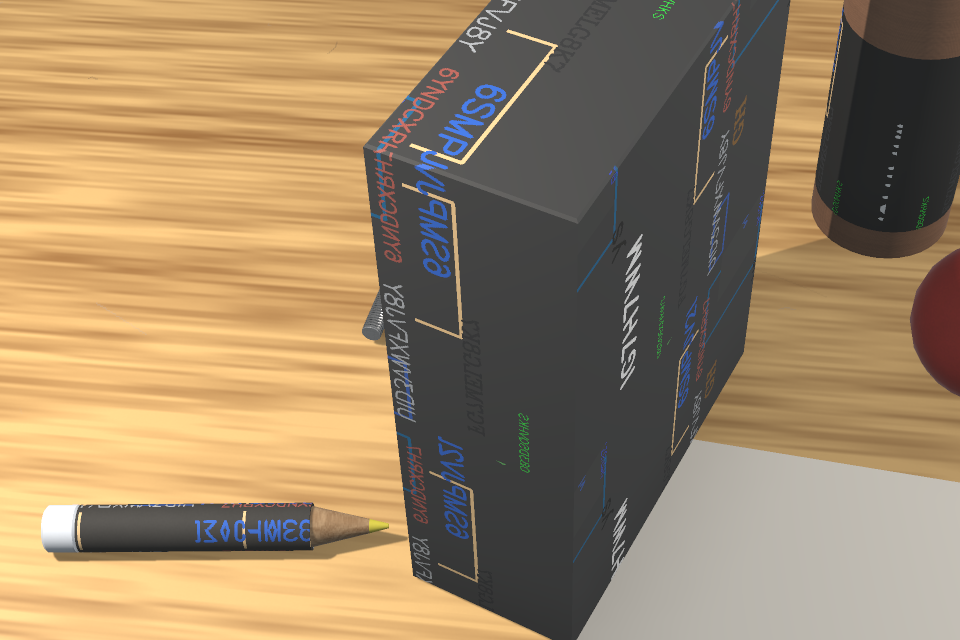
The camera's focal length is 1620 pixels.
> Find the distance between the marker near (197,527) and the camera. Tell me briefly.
Relative to the camera, the marker near (197,527) sits at a depth of 56.3 cm.
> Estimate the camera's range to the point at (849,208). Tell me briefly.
The depth of the point at (849,208) is 64.7 cm.
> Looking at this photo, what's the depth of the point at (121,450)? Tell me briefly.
The point at (121,450) appears at a camera distance of 60.6 cm.
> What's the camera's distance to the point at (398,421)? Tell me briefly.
The distance between the lens and the point at (398,421) is 49.8 cm.
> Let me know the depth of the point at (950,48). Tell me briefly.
From the viewpoint of this photo, the point at (950,48) is 57.9 cm away.
